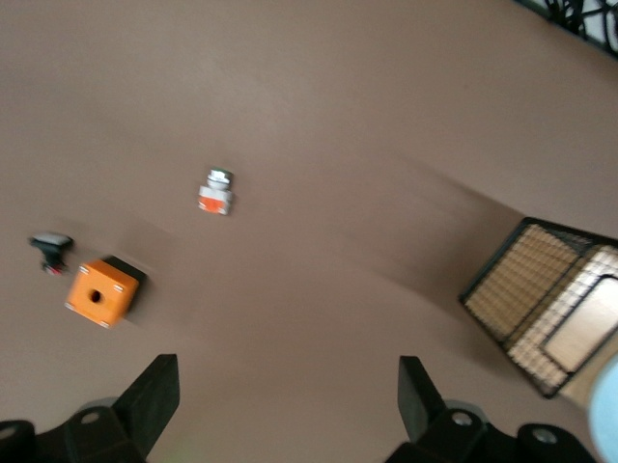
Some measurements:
Q1. The orange box seen at (106, 285) — how wide is it in reality?
A1. 8.5 cm

